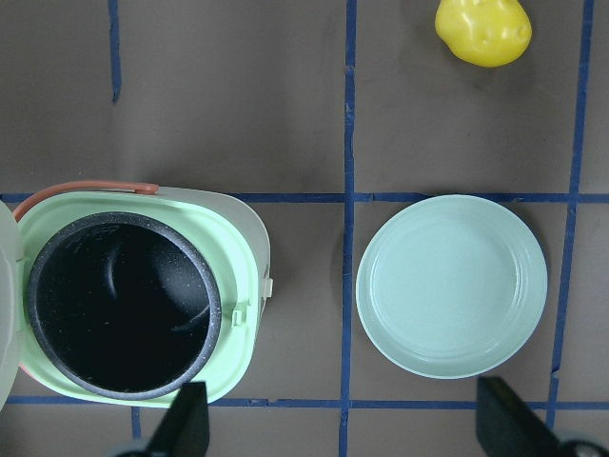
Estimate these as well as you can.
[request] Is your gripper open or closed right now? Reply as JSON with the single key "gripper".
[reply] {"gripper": "open"}
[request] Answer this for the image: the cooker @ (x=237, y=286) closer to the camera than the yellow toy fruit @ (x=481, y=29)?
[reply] Yes.
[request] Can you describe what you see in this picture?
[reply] An open rice cooker with a dark inner pot sits to the left of a pale round plate on a grey surface marked with a grid of blue lines, with a shiny yellow object near the top and two dark gripper fingertips at the bottom.
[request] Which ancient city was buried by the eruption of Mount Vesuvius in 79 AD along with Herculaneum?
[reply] Pompeii was buried along with Herculaneum.
